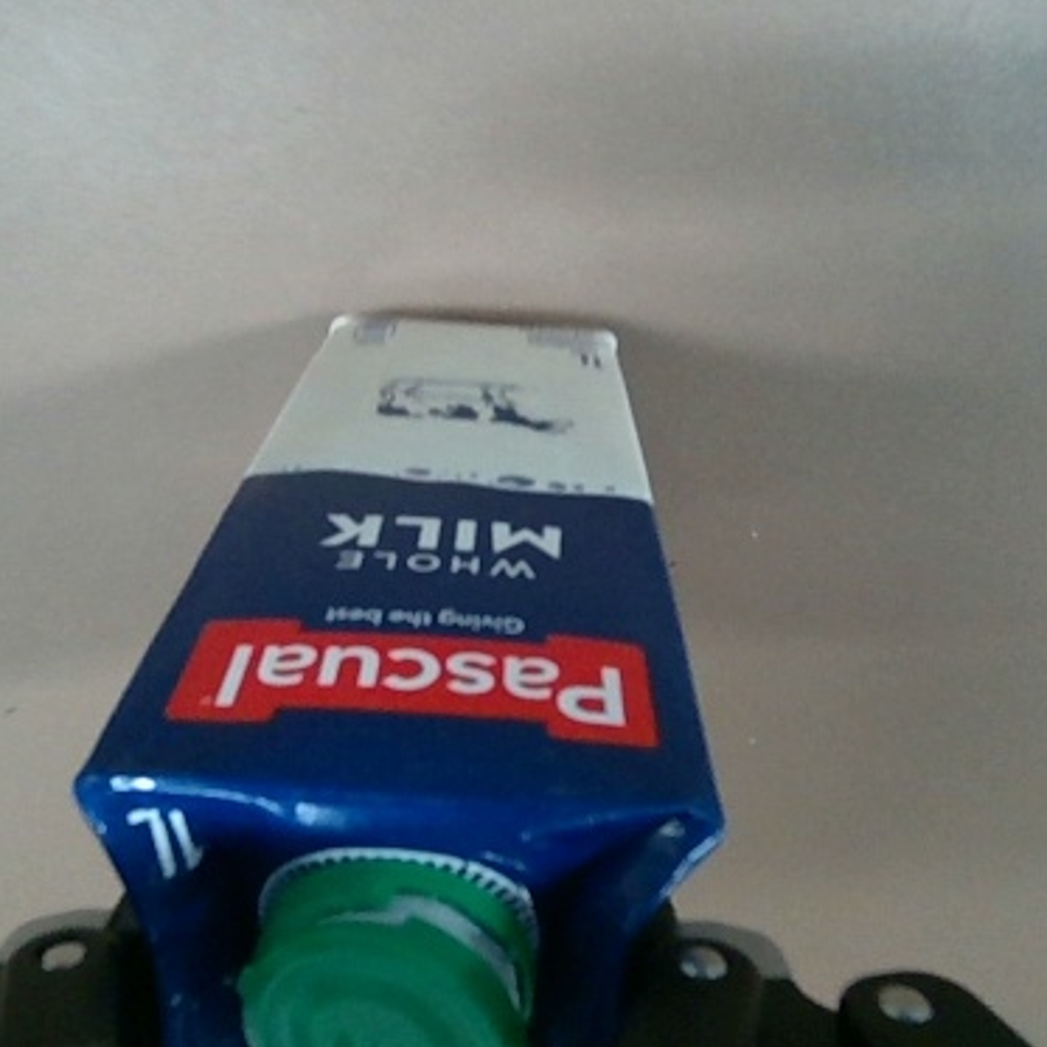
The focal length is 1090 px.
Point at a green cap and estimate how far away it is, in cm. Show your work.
Position in the image: (391, 981)
Edges: (245, 1000), (529, 1000)
Span in pixels = 529 - 245 = 284 px
True span ≈ 2.9 cm
Depth = focal length × true span / span in pixels = 1090 × 2.9 / 284 = 11.1 cm
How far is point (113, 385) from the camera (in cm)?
31.2
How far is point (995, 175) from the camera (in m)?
0.29
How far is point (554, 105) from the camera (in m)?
0.28
